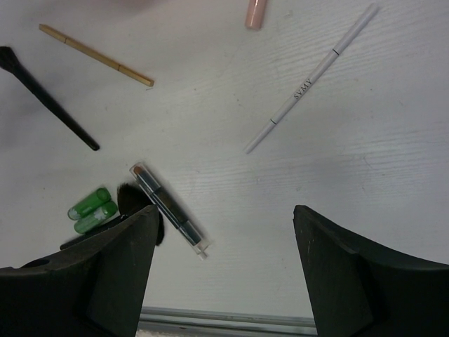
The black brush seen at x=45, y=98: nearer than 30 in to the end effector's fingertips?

yes

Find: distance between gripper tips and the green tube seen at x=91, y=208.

9.9 in

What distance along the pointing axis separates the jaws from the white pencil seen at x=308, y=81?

4.9 in

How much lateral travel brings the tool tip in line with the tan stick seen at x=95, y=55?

left 5.4 in

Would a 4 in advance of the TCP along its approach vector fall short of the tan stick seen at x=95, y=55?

yes

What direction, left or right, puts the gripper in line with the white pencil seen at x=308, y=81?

right

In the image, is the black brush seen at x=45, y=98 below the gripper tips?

no

